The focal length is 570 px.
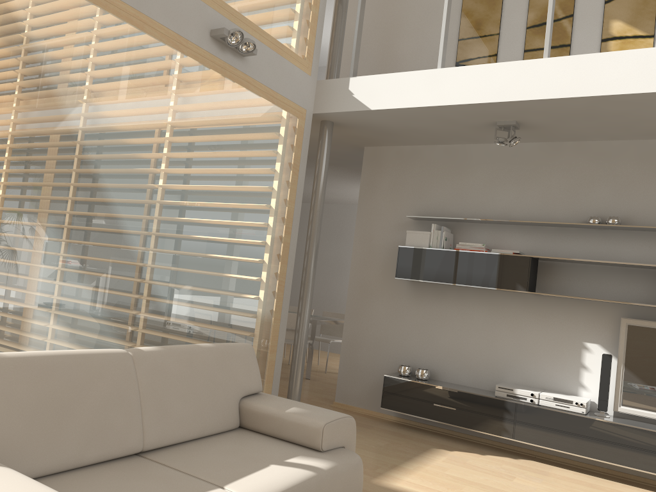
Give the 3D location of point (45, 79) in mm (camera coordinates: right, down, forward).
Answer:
(-1444, -851, 2907)

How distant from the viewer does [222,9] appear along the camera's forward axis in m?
3.96

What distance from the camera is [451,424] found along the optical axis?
16.0ft

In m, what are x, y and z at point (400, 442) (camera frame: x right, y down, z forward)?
(0.60, 1.63, 4.70)

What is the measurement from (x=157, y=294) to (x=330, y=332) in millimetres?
4951

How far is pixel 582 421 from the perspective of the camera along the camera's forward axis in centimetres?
436

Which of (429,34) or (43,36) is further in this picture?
(429,34)

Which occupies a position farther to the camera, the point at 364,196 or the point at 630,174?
the point at 364,196

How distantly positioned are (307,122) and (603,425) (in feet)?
11.1

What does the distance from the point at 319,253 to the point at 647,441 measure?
7050 millimetres

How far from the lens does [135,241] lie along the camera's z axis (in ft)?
11.4

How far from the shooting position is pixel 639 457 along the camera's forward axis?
4139 millimetres

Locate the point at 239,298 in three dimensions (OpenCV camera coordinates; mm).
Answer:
(-676, 398, 4331)

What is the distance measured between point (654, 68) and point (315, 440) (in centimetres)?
314

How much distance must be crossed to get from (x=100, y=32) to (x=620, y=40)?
4126 millimetres

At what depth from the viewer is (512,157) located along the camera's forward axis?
517cm

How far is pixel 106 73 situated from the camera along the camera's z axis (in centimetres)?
321

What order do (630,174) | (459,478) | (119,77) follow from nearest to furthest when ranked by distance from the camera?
1. (119,77)
2. (459,478)
3. (630,174)

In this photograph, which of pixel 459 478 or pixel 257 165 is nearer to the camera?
pixel 459 478

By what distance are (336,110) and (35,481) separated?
384 cm

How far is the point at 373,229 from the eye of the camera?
580cm

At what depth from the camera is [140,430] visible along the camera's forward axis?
2.40 m

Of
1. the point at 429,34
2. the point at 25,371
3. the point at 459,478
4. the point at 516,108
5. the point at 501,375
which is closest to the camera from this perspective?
the point at 25,371
